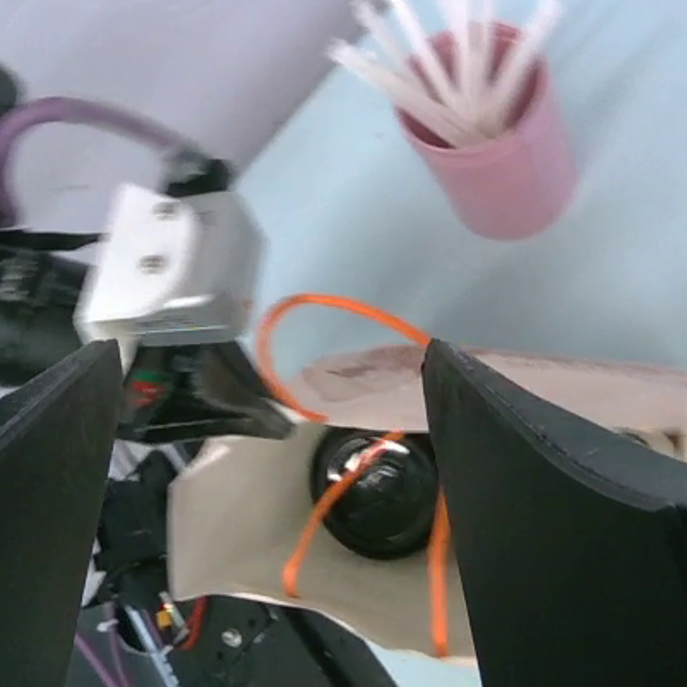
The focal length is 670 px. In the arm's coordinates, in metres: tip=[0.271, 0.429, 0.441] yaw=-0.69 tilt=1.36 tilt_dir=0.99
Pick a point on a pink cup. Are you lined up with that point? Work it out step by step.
Pink cup: pixel (506, 185)
Spot straight below the gripper: (560, 522)
Gap right in the image ≈ 0.017 m (measured in the arm's xy plane; from this camera angle, the point appears left of the landing spot)
Gap up in the image ≈ 0.218 m
Image right, in the arm's axes = (cos(yaw), sin(yaw)) = (cos(-0.69), sin(-0.69)) = (0.771, -0.637)
Image up, in the arm's axes = (-sin(yaw), cos(yaw)) = (0.637, 0.771)
Move = gap right × image right + gap up × image up = 0.017 × (0.771, -0.637) + 0.218 × (0.637, 0.771) = (0.152, 0.157) m
Goal = tip + move = (0.271, 0.429) + (0.152, 0.157) = (0.423, 0.586) m
Length of the move = √(0.152² + 0.157²) = 0.219 m
Lined up (within 0.02 m)? 0.219 ≥ 0.02, so no
